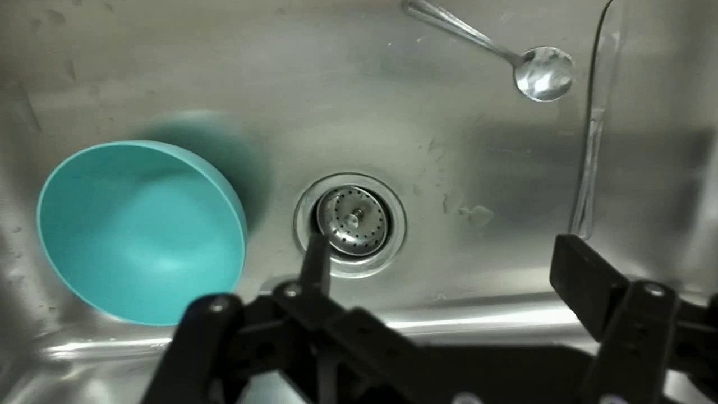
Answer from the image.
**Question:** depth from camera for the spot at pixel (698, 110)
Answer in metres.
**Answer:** 0.36 m

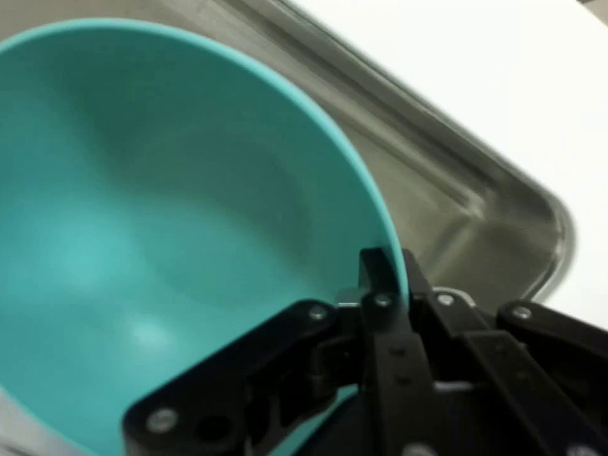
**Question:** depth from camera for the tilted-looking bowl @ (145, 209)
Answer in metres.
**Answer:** 0.22 m

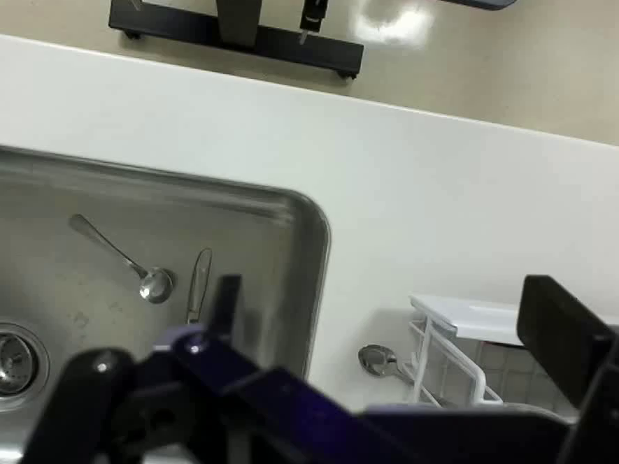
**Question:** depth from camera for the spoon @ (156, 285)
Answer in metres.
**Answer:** 0.65 m

